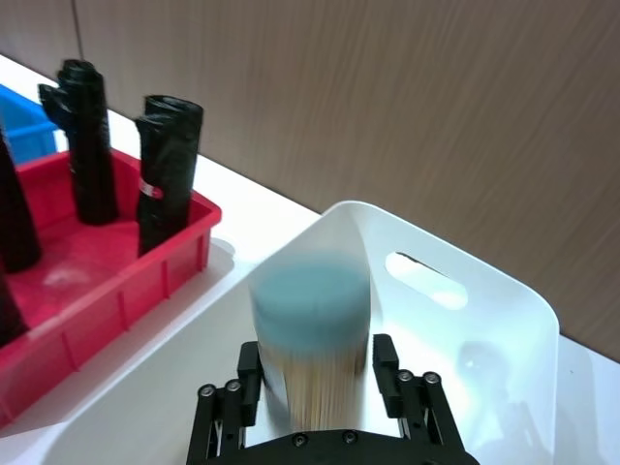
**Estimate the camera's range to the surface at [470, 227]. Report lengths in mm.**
433 millimeters, roughly.

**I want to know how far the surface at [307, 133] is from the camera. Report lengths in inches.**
Close to 18.6 inches.

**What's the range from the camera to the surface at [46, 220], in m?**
The depth is 0.386 meters.

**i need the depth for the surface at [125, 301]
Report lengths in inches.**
11.9 inches from the camera.

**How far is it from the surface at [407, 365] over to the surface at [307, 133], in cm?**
Around 29.0 centimeters.

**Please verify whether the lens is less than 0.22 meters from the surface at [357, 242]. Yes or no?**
No

